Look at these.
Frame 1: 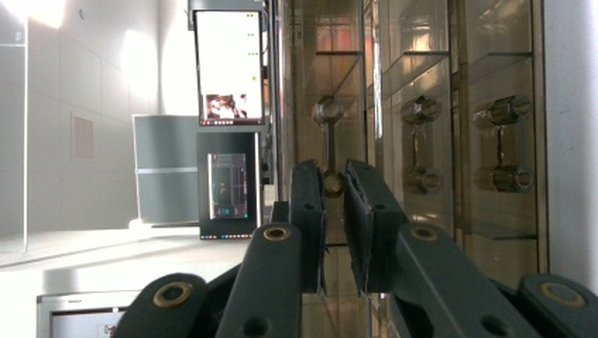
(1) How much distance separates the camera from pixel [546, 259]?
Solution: 10.1 cm.
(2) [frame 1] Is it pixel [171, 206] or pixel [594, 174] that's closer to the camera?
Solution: Pixel [594, 174].
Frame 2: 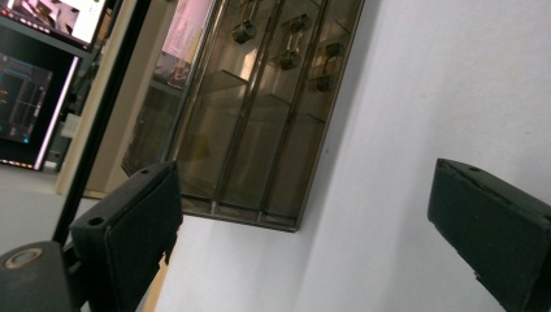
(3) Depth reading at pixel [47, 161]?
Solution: 138.2 cm.
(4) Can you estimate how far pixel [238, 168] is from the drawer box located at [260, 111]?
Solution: 3.8 cm.
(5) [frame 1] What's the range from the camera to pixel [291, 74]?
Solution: 10.0 cm.
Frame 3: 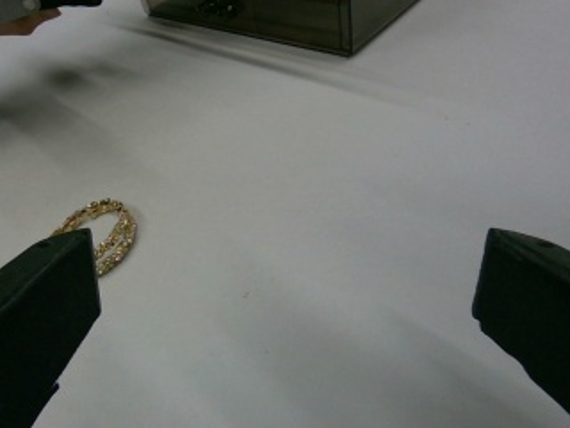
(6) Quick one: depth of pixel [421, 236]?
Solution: 15.2 cm.
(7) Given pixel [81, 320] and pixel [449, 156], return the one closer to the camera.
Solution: Pixel [81, 320].
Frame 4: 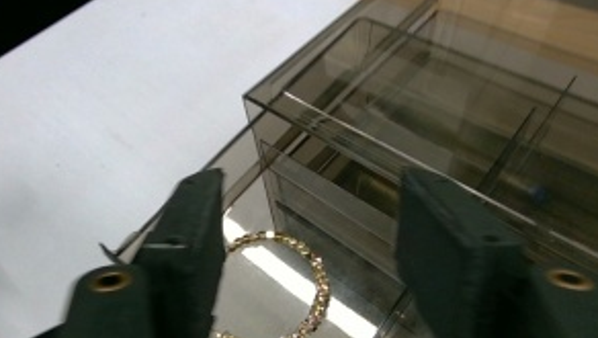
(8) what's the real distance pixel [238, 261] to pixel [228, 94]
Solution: 12.8 cm.
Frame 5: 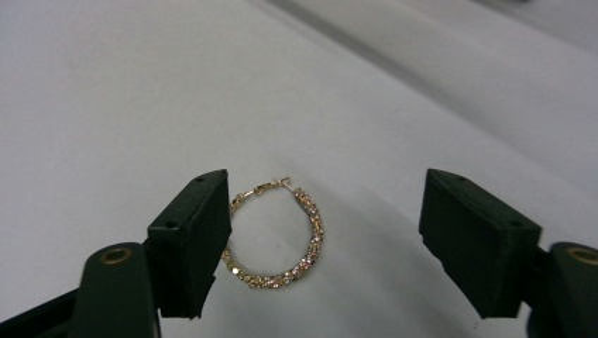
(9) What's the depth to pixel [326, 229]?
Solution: 12.7 cm.
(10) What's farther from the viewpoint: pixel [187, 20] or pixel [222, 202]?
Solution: Pixel [187, 20].
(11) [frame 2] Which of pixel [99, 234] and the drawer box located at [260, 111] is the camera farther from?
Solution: The drawer box located at [260, 111].
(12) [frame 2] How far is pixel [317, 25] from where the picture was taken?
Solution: 18.9 cm.
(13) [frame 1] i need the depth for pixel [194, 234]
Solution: 204.7 cm.
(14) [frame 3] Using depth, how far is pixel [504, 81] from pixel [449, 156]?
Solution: 6.3 cm.
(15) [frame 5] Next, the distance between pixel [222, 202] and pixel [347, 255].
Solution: 5.8 cm.
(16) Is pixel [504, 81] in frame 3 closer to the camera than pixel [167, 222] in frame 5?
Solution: No.
